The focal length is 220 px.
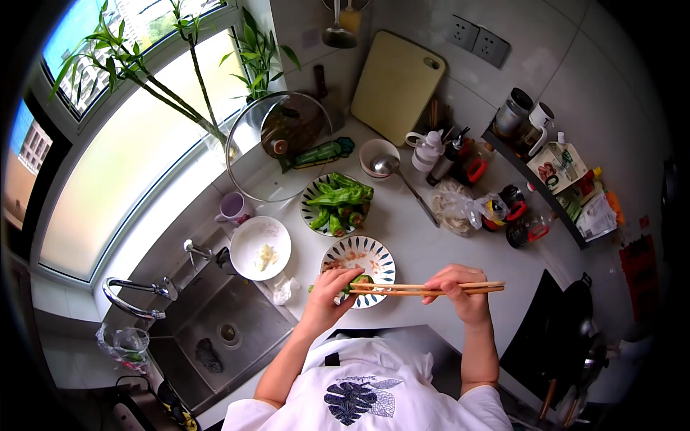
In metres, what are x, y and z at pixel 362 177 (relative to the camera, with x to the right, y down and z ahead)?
(0.077, -0.119, 0.751)

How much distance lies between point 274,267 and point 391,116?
648 mm

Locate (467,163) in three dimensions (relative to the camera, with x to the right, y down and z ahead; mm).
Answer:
(413, -157, 624)

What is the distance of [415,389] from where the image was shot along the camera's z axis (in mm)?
219

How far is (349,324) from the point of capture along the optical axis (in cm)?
56.6

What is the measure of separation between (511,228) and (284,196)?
38.53 inches

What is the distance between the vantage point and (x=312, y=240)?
640 mm

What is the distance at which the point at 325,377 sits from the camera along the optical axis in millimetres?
280

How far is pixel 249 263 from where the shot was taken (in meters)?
0.636

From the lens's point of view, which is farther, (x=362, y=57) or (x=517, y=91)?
(x=362, y=57)

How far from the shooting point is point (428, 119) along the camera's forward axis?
663 mm

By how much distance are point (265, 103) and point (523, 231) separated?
94.5 cm

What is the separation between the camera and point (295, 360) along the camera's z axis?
34.1 centimetres

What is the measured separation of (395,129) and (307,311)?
67.5cm

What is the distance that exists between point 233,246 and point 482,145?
0.842 m

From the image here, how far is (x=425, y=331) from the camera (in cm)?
57.6

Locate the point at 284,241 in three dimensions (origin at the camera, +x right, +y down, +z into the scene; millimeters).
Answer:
(-167, 87, 648)

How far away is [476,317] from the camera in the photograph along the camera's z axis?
0.246m

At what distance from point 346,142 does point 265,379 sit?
780mm

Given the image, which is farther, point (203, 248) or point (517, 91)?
point (203, 248)
